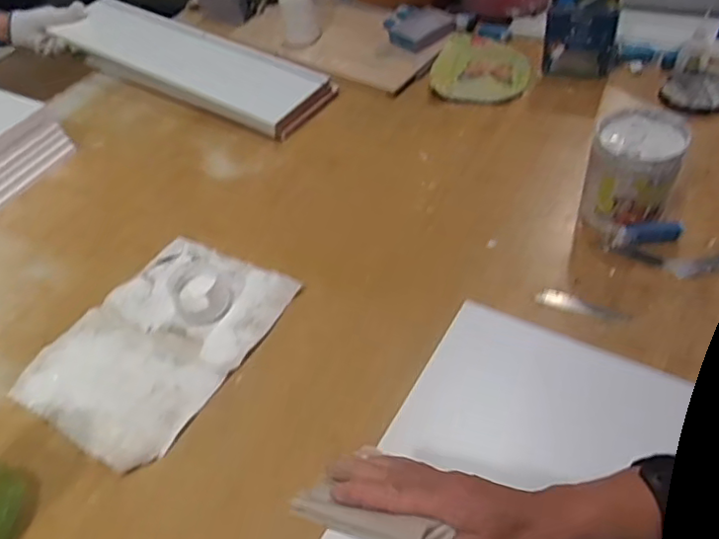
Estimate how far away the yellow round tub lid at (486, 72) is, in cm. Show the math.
Edge pixels: (429, 70), (531, 69)
Physical size ≈ 16.8 cm
Size in the image = √((531 − 429)² + (70 − 69)²) = 102 px
Focal length ≈ 600 px
Distance from the camera = focal length × physical size ÷ size in the image = 600 × 16.8 ÷ 102 = 98.8 cm
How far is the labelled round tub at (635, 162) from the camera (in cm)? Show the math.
Edge pixels: (632, 108), (632, 224)
Physical size ≈ 13.7 cm
Size in the image = 224 − 108 = 116 px
Distance from the camera = focal length × physical size ÷ size in the image = 600 × 13.7 ÷ 116 = 70.9 cm
